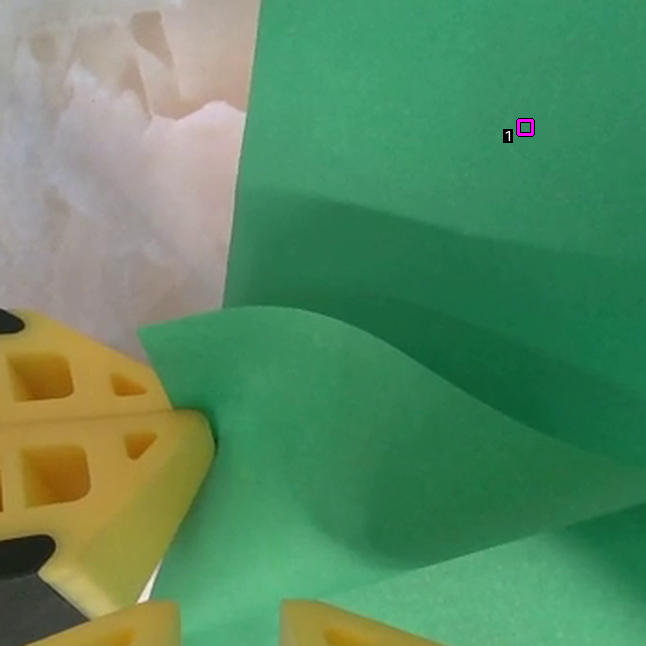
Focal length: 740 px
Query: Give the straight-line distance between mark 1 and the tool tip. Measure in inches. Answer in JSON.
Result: {"estimate_in": 3.1}
